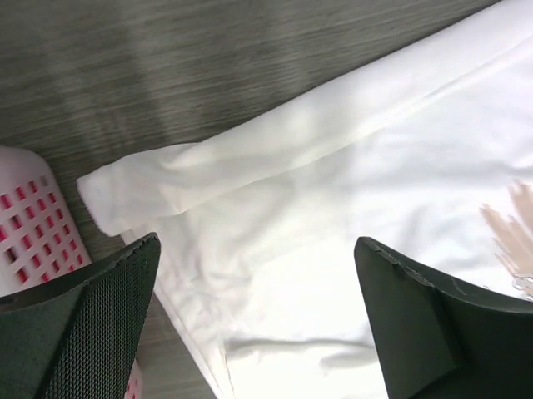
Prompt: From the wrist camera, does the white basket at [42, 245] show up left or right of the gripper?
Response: left

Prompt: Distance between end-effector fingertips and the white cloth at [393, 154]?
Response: 4.1 inches

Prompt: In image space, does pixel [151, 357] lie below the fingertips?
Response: yes

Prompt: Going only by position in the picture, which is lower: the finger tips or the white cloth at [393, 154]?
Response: the finger tips

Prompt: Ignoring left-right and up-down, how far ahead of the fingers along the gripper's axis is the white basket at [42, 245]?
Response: 0.2 inches

